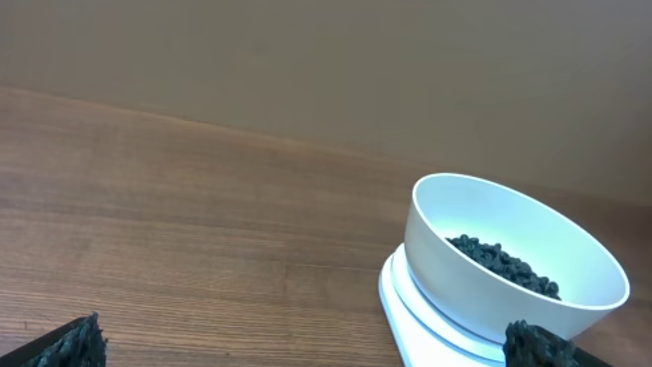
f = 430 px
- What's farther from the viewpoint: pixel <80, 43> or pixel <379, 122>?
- Pixel <379, 122>.
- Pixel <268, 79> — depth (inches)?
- Approximately 23.0 inches.
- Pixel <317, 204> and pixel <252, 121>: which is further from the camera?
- Pixel <252, 121>.
